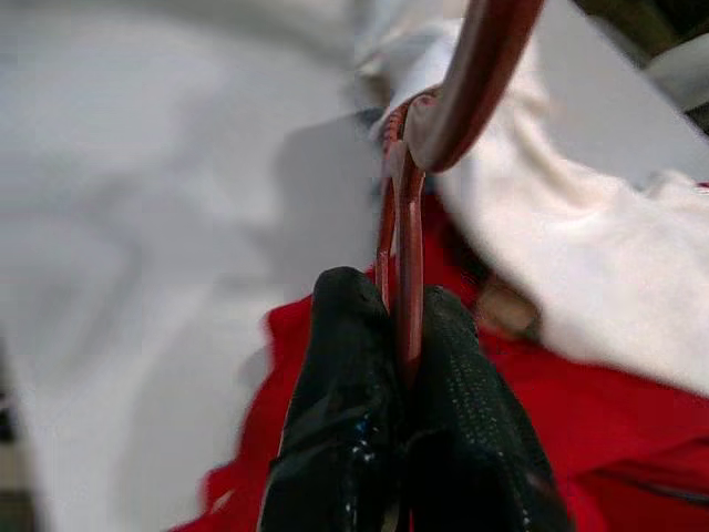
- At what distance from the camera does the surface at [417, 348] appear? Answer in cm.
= 6.9
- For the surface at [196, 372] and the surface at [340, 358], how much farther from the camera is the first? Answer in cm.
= 14.2
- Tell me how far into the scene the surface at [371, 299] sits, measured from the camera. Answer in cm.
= 7.7
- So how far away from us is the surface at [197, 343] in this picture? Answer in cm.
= 21.2
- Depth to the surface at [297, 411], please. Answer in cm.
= 6.1
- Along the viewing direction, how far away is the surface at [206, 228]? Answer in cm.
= 24.5
